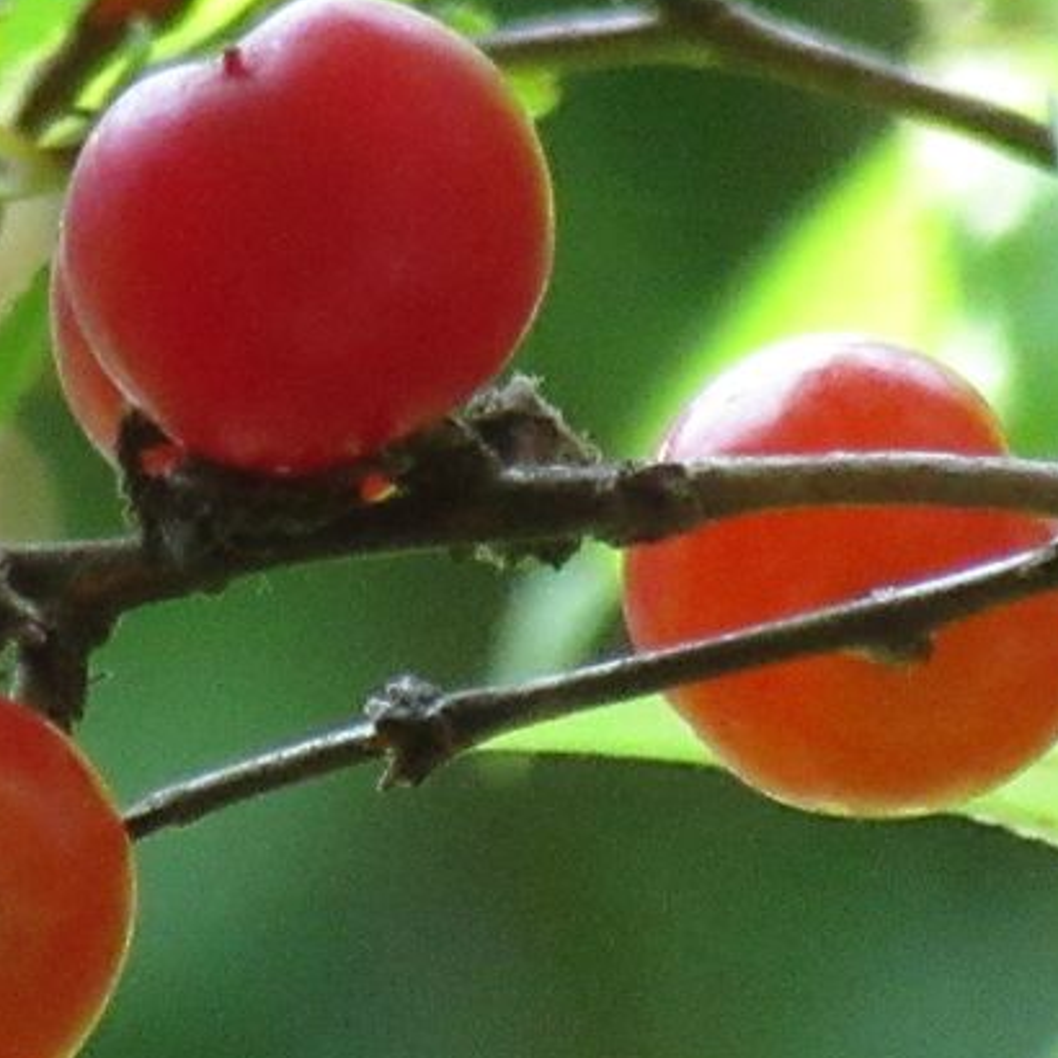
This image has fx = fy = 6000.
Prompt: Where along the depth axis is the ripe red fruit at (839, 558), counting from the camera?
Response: The depth is 6 inches.

